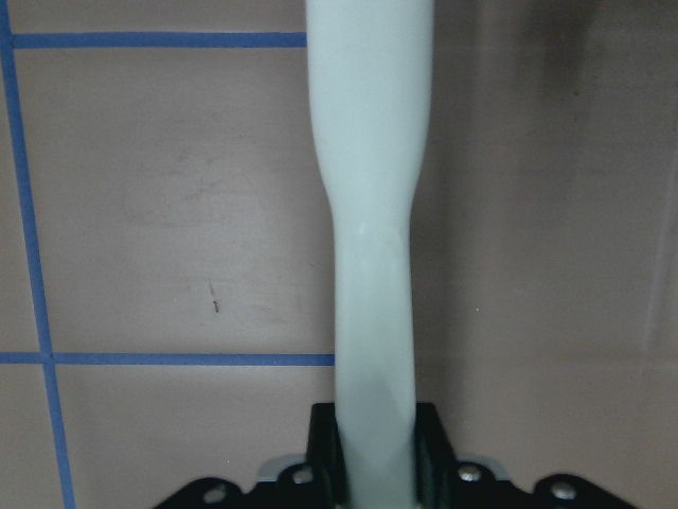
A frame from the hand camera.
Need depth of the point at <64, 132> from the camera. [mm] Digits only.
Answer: 356
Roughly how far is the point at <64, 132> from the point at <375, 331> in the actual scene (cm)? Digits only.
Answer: 32.0
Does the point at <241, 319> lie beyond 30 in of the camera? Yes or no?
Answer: No
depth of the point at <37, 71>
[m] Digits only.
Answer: 0.347
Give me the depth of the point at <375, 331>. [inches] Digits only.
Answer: 5.6
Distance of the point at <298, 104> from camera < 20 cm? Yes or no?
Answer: No
